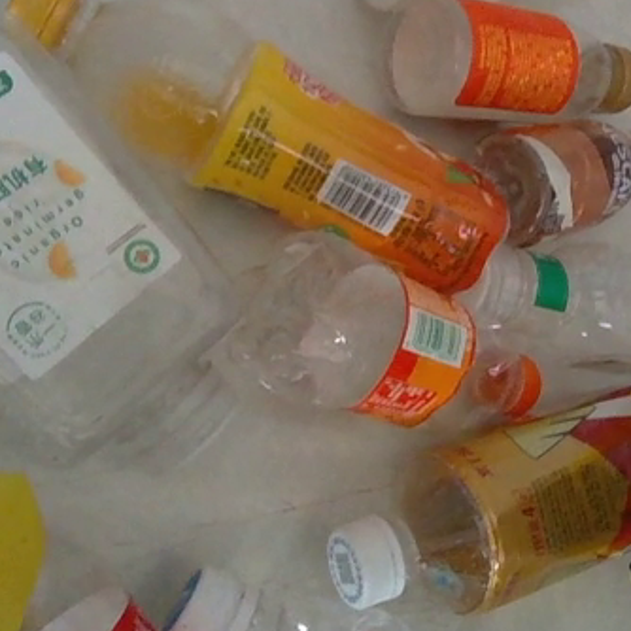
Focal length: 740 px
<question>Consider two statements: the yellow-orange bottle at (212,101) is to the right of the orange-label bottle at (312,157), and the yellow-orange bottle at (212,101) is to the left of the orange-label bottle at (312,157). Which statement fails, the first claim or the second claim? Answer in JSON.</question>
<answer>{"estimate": "the first claim"}</answer>
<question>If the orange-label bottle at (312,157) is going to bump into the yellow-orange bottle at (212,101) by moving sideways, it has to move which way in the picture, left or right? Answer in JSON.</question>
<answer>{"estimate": "left"}</answer>
